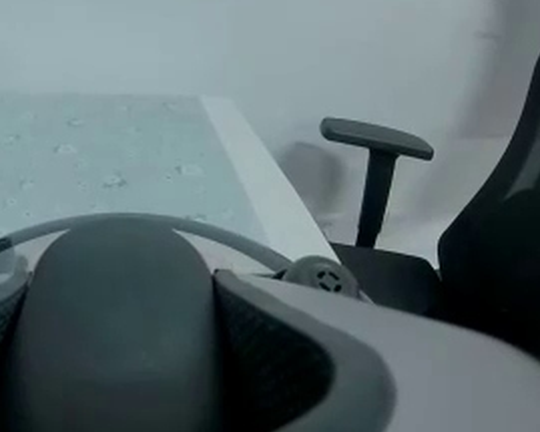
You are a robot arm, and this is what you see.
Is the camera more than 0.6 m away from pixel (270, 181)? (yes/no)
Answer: no
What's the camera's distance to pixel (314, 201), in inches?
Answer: approximately 33.9 in
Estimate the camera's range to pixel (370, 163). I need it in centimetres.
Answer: approximately 65.7 cm
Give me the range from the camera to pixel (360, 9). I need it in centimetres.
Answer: approximately 57.7 cm
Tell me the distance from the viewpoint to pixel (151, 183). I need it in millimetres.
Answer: approximately 271 mm
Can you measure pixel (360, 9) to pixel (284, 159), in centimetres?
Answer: approximately 36.6 cm
